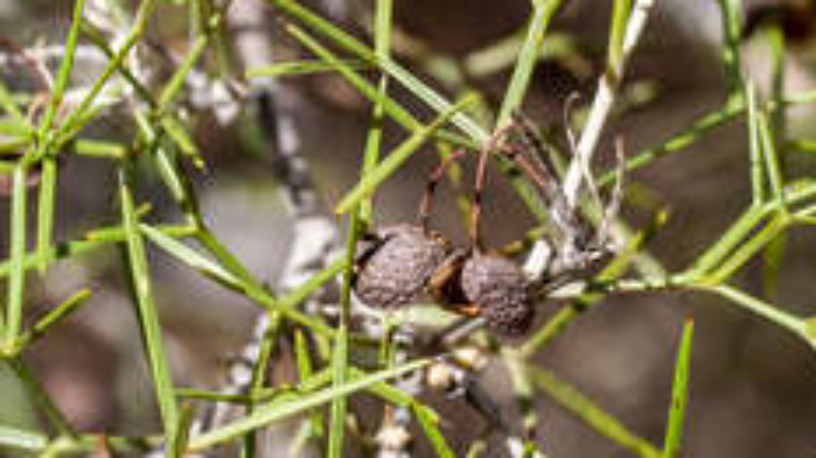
- the pair of seed pods seen at (446,270) distance from lens: 17.6 cm
